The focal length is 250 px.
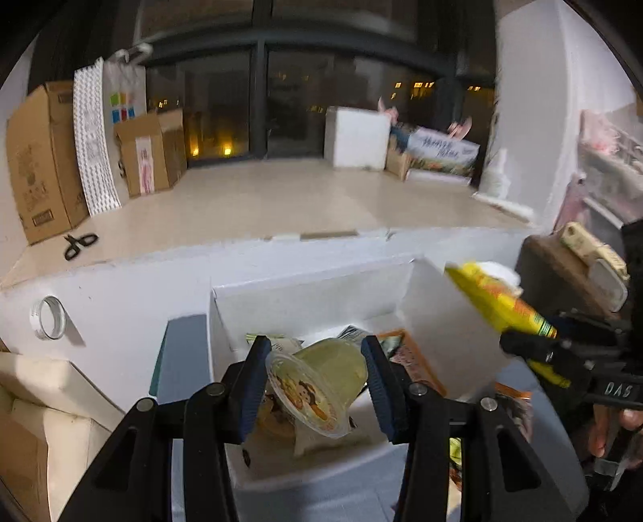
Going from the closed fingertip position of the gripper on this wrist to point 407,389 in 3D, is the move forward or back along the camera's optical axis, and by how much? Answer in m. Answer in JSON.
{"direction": "back", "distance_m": 0.055}

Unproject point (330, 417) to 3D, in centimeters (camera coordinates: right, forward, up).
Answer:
(0.6, 9.8, -6.3)

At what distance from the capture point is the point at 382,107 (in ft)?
2.14

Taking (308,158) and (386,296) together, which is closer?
(386,296)

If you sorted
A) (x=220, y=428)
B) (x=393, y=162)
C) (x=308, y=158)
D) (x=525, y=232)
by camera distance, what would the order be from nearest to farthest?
1. (x=220, y=428)
2. (x=525, y=232)
3. (x=393, y=162)
4. (x=308, y=158)

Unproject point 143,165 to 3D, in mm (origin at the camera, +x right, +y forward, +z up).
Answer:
(-423, 446, 276)

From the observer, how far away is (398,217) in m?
0.41

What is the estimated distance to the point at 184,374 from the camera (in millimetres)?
283

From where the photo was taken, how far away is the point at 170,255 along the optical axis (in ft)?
0.98

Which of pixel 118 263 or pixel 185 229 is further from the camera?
pixel 185 229

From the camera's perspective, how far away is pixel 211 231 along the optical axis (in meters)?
0.34

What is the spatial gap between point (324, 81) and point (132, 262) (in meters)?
0.77

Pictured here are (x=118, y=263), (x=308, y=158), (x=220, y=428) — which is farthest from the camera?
(x=308, y=158)

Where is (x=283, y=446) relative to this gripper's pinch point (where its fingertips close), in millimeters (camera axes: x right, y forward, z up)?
(-35, 84, -142)

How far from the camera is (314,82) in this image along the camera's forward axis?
2.030ft

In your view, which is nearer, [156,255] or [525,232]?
[156,255]

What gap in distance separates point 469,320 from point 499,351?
5.7 centimetres

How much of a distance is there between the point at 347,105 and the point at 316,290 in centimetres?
72.6

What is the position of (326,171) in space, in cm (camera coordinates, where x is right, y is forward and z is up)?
(2.5, 62.1, 28.7)

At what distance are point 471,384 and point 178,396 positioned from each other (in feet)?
1.21

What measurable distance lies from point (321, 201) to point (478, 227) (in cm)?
32.2

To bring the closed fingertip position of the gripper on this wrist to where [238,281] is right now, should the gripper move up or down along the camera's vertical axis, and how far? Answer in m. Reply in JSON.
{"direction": "up", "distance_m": 0.030}

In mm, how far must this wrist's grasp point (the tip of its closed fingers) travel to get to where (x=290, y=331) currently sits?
207

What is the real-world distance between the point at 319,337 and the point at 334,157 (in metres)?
0.51

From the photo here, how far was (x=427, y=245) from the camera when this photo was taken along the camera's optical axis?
40.3 centimetres

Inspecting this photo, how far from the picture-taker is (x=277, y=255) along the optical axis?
13.48 inches

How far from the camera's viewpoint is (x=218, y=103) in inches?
23.28
